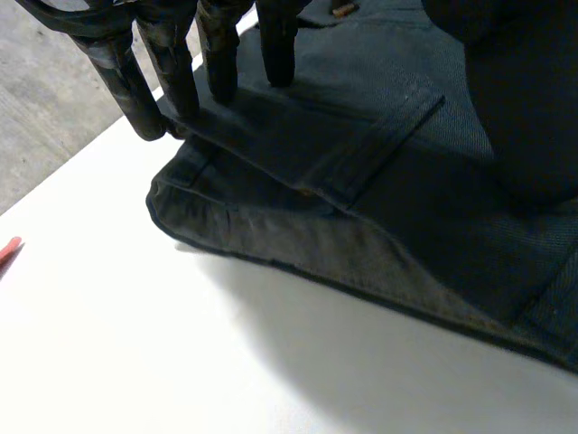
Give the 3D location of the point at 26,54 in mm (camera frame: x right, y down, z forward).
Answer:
(-379, -238, 506)

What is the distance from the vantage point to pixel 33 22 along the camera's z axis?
1.651 feet

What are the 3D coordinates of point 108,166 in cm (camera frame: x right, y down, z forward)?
(-21.2, -6.2, 41.3)

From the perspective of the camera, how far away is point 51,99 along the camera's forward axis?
0.536m

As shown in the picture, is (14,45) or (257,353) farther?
(14,45)

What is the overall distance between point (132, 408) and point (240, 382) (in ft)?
0.169

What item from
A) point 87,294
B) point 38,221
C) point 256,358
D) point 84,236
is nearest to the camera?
point 256,358

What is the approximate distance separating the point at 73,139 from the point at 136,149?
24.3 centimetres

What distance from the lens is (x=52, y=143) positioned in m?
0.550

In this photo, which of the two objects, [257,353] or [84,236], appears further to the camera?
[84,236]

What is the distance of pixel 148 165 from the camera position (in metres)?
0.344

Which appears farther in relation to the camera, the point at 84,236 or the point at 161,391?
the point at 84,236

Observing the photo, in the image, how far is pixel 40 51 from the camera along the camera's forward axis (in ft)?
1.689

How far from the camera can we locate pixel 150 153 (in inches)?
14.61

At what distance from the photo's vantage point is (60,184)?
0.473 meters

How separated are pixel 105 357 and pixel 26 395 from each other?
5.1 cm

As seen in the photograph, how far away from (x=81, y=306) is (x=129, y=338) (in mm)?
64

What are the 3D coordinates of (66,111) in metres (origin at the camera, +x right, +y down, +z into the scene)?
(-0.351, -0.170, 0.552)

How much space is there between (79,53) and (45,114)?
10.7cm

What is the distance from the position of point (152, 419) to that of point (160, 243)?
0.110 metres

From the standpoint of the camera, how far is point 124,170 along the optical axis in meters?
0.371

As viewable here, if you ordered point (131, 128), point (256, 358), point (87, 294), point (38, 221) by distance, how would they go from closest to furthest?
point (256, 358) → point (87, 294) → point (38, 221) → point (131, 128)

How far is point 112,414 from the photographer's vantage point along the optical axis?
15.5cm
